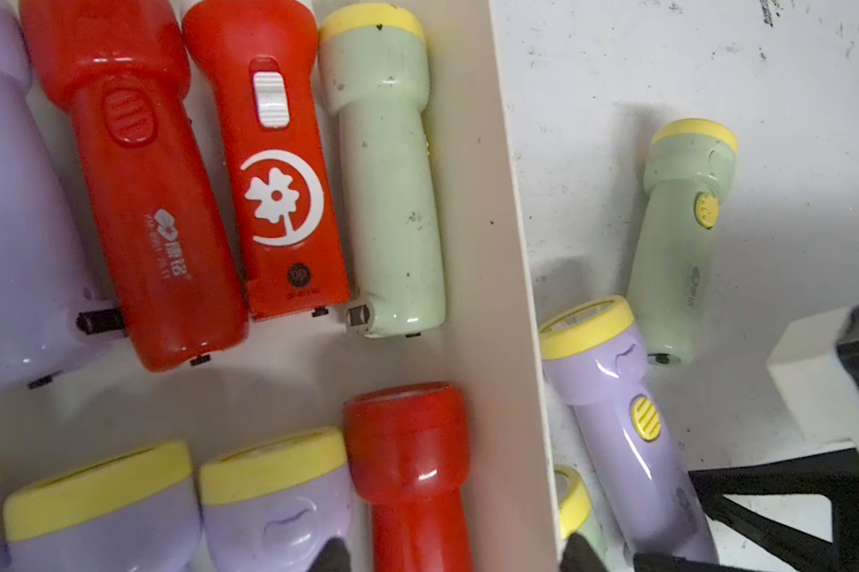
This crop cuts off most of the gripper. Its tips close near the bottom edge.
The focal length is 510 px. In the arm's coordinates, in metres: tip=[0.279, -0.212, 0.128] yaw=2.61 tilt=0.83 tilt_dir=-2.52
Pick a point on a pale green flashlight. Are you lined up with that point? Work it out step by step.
Pale green flashlight: pixel (693, 146)
Going straight down, the gripper lands at: (355, 497)
Gap right in the picture ≈ 0.167 m
Gap up in the picture ≈ 0.152 m
Picture right, in the arm's axes = (cos(yaw), sin(yaw)) = (cos(2.61), sin(2.61)) = (-0.862, 0.507)
Picture up, in the arm's axes = (-sin(yaw), cos(yaw)) = (-0.507, -0.862)
Move = gap right · picture right + gap up · picture up = 0.167 · (-0.862, 0.507) + 0.152 · (-0.507, -0.862) = (-0.221, -0.046) m
New position = tip + move = (0.279, -0.212) + (-0.221, -0.046) = (0.058, -0.258) m
Length of the move = √((-0.221)² + (-0.046)²) = 0.226 m
Lined up (within 0.02 m)? 0.226 ≥ 0.02, so no
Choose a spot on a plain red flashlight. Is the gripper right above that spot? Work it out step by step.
Plain red flashlight: pixel (102, 30)
Going straight down, the gripper lands at: (355, 497)
Gap right in the picture ≈ -0.090 m
Gap up in the picture ≈ 0.133 m
Picture right, in the arm's axes = (cos(yaw), sin(yaw)) = (cos(2.61), sin(2.61)) = (-0.862, 0.507)
Picture up, in the arm's axes = (-sin(yaw), cos(yaw)) = (-0.507, -0.862)
Move = gap right · picture right + gap up · picture up = -0.090 · (-0.862, 0.507) + 0.133 · (-0.507, -0.862) = (0.010, -0.160) m
New position = tip + move = (0.279, -0.212) + (0.010, -0.160) = (0.289, -0.372) m
Length of the move = √(0.010² + (-0.160)²) = 0.160 m
Lined up (within 0.02 m)? 0.160 ≥ 0.02, so no
